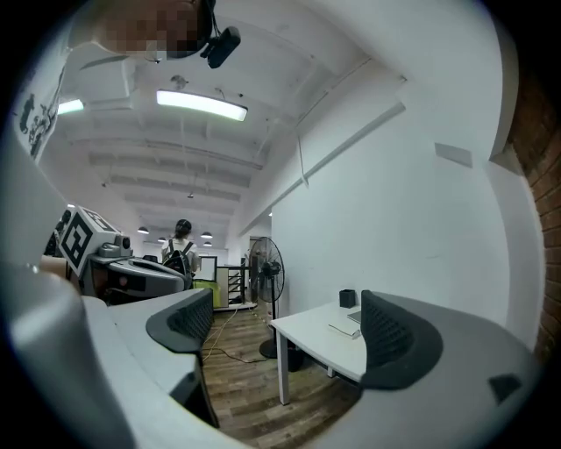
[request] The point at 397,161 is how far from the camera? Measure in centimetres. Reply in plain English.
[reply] Along the camera's viewing axis, the point at 397,161 is 71.8 cm out.
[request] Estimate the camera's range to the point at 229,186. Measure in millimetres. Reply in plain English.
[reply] Looking through the camera, the point at 229,186 is about 3925 mm away.
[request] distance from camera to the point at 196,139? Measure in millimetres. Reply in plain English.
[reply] The point at 196,139 appears at a camera distance of 2231 mm.
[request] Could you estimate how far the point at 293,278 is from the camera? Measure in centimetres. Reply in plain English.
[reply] From where the picture was taken, the point at 293,278 is about 165.1 cm away.
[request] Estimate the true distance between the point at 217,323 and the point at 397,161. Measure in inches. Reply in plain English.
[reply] distance from the point at 217,323 to the point at 397,161 is roughly 132.1 in
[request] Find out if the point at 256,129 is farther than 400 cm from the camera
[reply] No.
